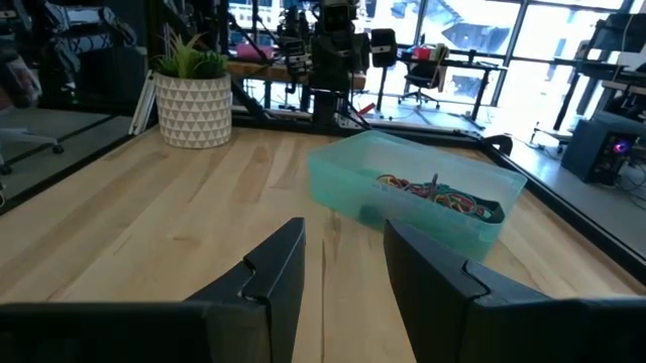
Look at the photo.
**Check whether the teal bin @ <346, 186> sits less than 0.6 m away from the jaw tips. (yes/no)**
Yes

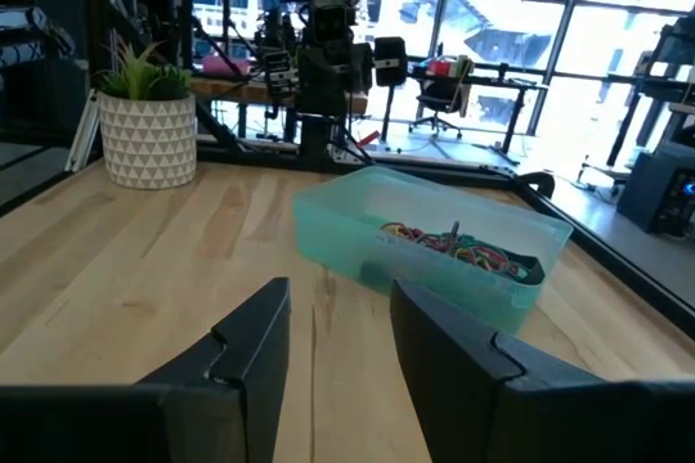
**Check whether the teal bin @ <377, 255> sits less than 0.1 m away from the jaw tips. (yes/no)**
No

